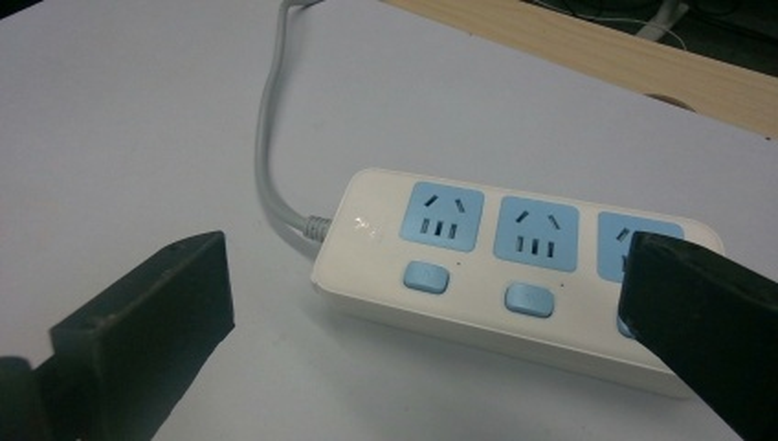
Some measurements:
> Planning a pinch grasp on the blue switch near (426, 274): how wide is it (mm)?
12 millimeters
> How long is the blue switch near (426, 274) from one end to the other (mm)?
19 millimeters
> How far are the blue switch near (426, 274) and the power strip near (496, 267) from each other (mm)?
30 millimeters
